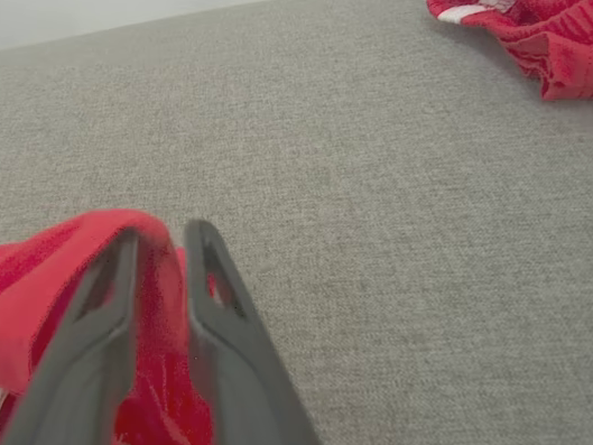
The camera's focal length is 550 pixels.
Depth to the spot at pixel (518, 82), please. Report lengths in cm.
Close to 25.5 centimetres.

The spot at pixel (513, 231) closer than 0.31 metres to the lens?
yes

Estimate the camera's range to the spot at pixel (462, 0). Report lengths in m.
That's 0.298 metres.

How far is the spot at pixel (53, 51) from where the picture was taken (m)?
Roughly 0.336 metres.

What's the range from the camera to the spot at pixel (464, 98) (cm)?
About 24.8 centimetres from the camera.

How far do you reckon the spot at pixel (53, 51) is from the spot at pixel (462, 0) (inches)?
About 9.5 inches.

